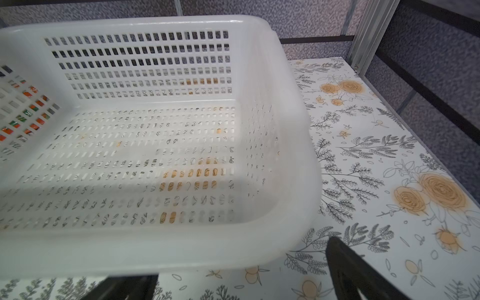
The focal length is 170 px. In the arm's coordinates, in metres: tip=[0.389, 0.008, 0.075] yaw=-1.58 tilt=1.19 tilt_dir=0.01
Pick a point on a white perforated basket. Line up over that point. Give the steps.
White perforated basket: pixel (160, 171)
Going straight down, the gripper lands at: (245, 269)
Gap right in the picture: about -0.102 m
Gap up in the picture: about 0.092 m
Picture right, in the arm's axes = (cos(yaw), sin(yaw)) = (cos(-1.58), sin(-1.58)) = (-0.009, -1.000)
Picture up, in the arm's axes = (-sin(yaw), cos(yaw)) = (1.000, -0.009)
Move = gap right * picture right + gap up * picture up = -0.102 * (-0.009, -1.000) + 0.092 * (1.000, -0.009) = (0.093, 0.101) m
Goal = tip + move = (0.389, 0.008) + (0.093, 0.101) = (0.482, 0.109) m
Distance to move = sqrt(0.093^2 + 0.101^2) = 0.137 m
Already lined up (within 0.02 m)? 0.137 >= 0.02, so no
